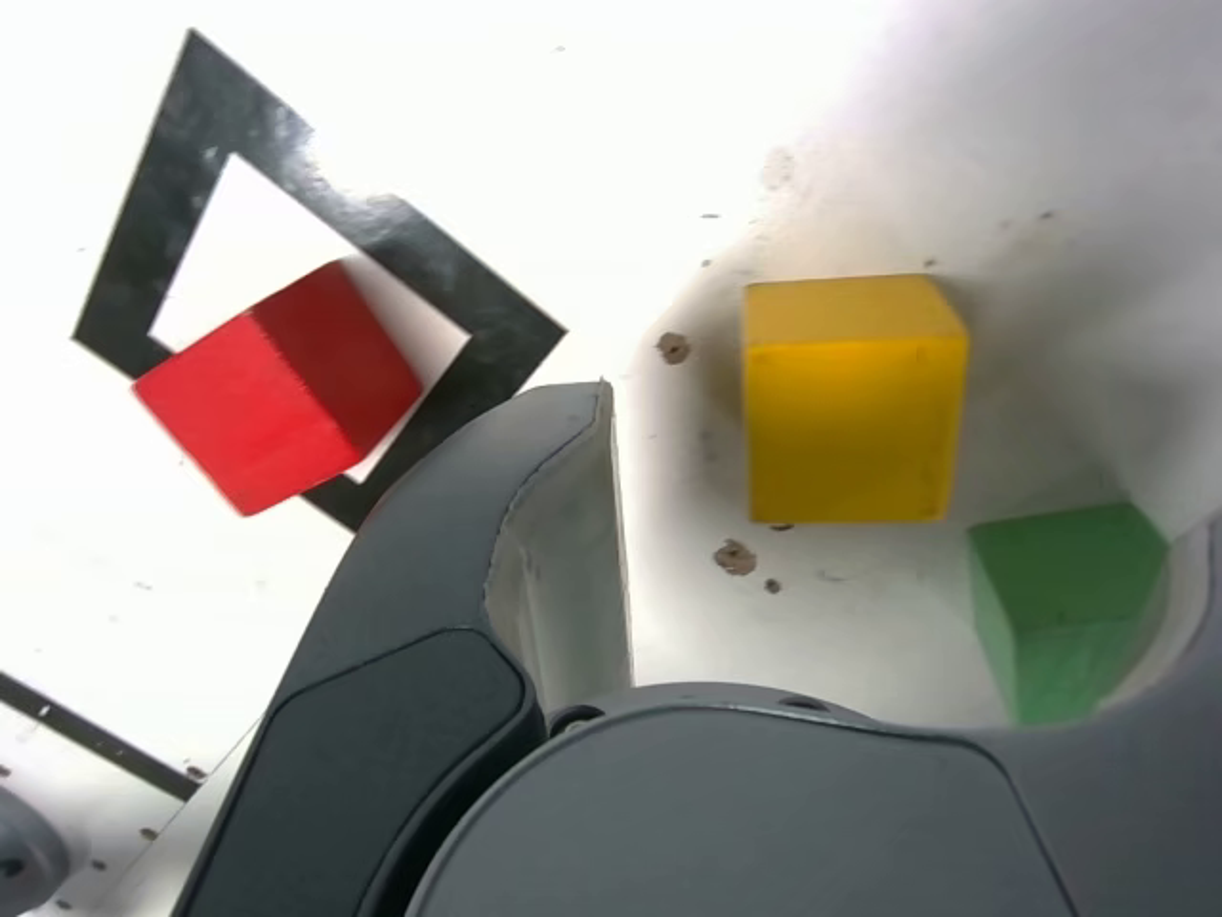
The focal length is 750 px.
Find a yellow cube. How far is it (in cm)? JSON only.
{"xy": [860, 358], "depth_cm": 13.6}
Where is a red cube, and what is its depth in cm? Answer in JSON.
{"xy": [287, 396], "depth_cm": 16.0}
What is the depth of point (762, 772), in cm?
5.6
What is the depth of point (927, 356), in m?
0.134
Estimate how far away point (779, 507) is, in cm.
15.4
